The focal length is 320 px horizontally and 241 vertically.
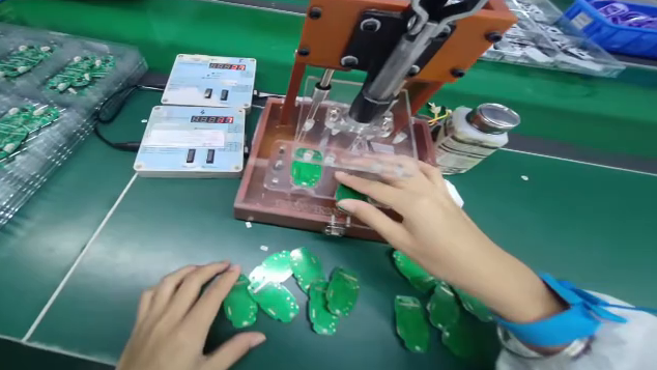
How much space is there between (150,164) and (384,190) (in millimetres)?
242

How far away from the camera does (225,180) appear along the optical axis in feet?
1.220

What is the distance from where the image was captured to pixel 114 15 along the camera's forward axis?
1.879 ft

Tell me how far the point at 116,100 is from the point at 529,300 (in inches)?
18.78

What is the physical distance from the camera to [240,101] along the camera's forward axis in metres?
0.393

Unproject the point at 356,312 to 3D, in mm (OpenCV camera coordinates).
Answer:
(20, 141, 352)

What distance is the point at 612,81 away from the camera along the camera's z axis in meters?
0.707

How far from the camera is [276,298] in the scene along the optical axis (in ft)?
1.097

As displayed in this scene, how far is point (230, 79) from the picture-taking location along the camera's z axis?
1.315ft

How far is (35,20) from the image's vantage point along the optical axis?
2.001 feet

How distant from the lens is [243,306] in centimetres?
32.5

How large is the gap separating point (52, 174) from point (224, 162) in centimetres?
19.9

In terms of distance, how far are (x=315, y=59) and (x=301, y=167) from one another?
0.135m

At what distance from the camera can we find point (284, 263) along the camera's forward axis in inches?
13.72

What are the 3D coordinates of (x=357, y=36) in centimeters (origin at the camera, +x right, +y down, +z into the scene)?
(2.2, -12.8, 19.6)

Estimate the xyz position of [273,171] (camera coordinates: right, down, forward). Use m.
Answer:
(-0.054, -0.017, 0.319)
